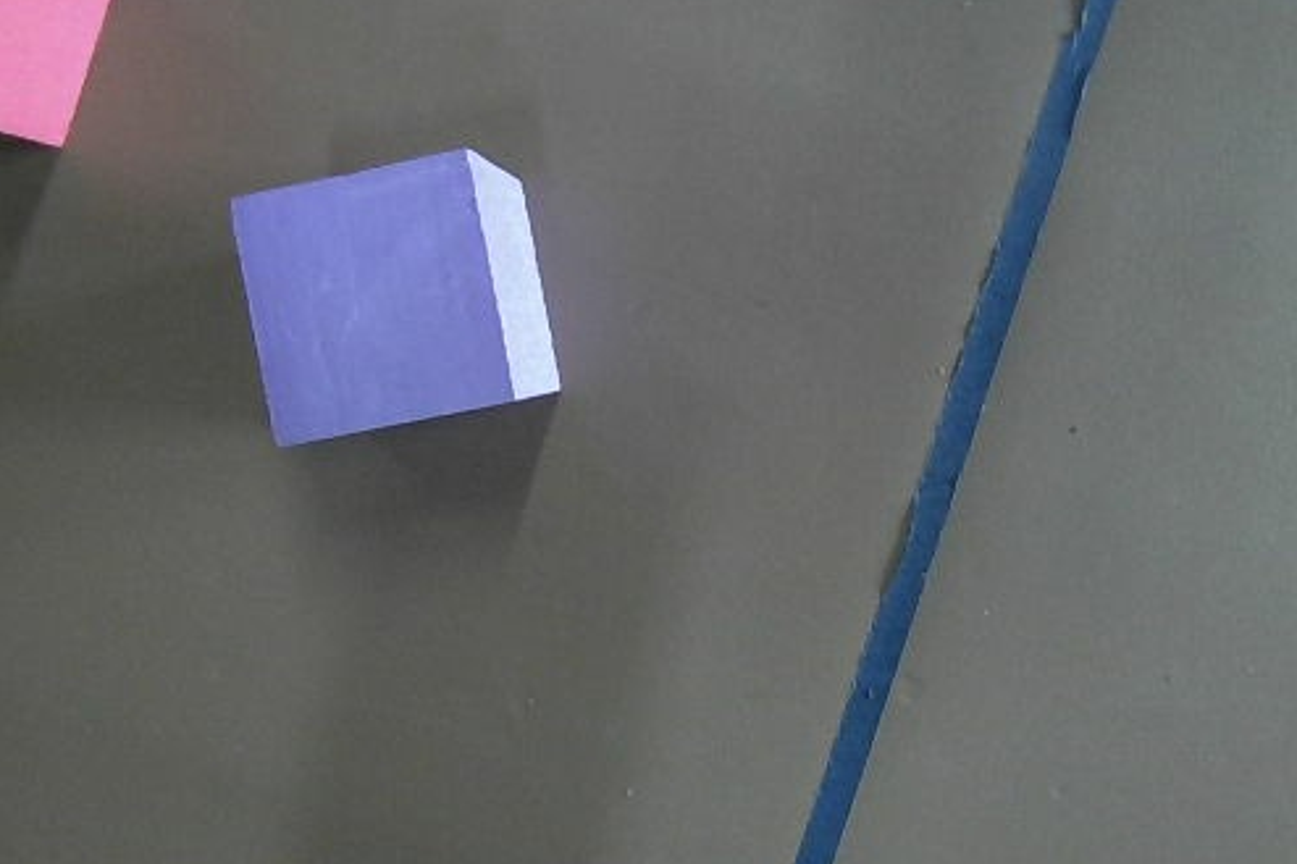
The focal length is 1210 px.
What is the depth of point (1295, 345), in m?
0.32
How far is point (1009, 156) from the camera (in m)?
0.33
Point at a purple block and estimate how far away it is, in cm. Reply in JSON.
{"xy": [392, 279], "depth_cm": 28.5}
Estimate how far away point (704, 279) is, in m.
0.34
